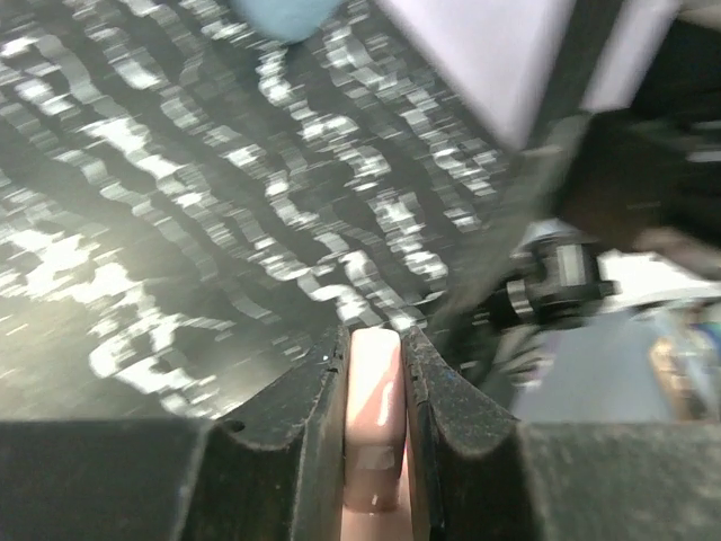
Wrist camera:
Point column 252, row 352 appears at a camera distance of 0.385 metres.
The vector from point column 569, row 180 to point column 544, row 337 has a length of 0.460 metres.
Point column 419, row 231 has a depth from the camera of 0.534 metres.
Measured from the camera, point column 404, row 300 sits behind point column 44, row 222 by 0.160 metres.
In this image, the depth of point column 156, row 210 is roughly 0.377 metres.
The camera's distance to point column 544, row 337 comes out to 0.603 metres.
Point column 569, row 180 is at a depth of 0.185 metres.
